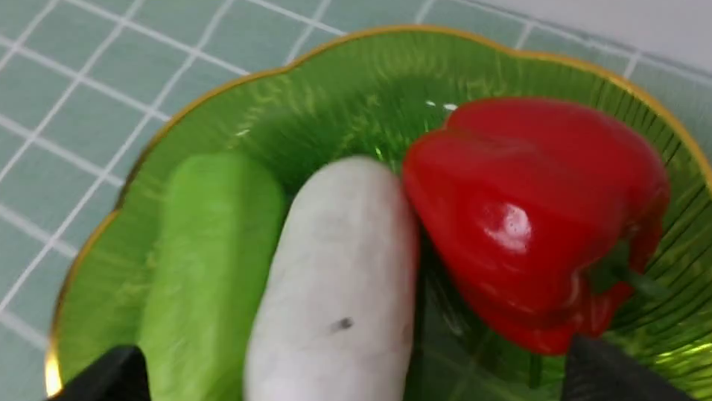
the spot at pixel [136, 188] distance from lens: 28.0 centimetres
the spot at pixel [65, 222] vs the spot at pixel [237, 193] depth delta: 5.4 centimetres
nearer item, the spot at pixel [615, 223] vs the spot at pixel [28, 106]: the spot at pixel [615, 223]
